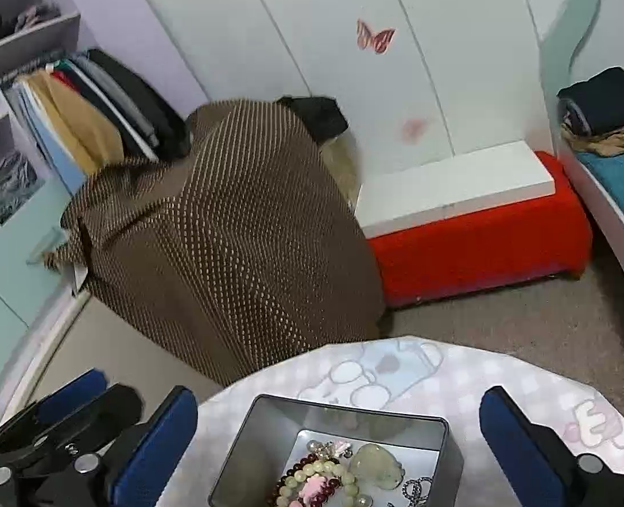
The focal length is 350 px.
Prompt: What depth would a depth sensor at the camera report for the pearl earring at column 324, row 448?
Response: 25 cm

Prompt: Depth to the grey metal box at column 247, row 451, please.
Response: 22 cm

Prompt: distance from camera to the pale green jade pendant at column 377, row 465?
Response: 22 cm

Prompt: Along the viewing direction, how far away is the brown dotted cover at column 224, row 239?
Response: 61 cm

